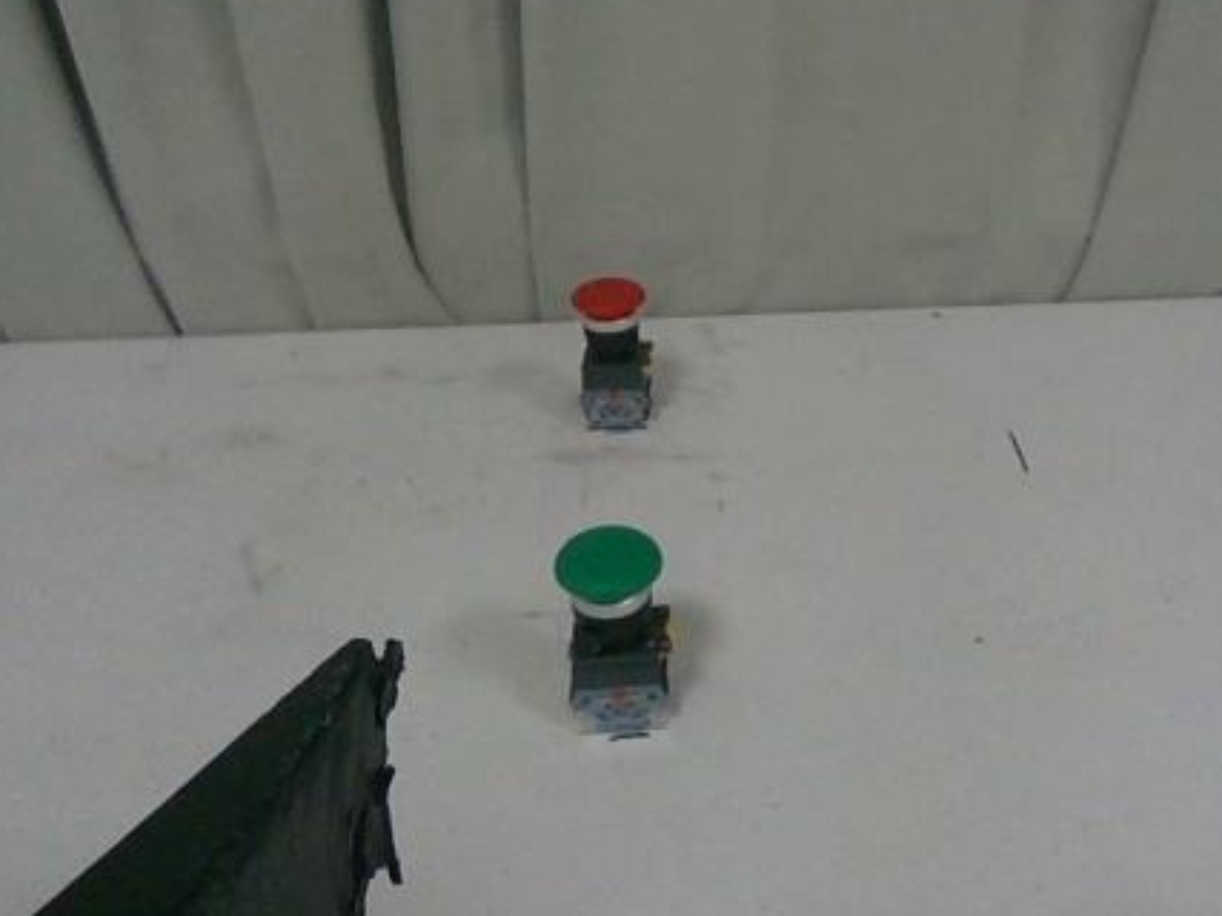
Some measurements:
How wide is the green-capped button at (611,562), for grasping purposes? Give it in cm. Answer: 3.7 cm
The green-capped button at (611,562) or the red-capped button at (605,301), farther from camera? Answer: the red-capped button
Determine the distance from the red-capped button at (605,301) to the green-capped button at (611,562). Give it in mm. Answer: 212 mm
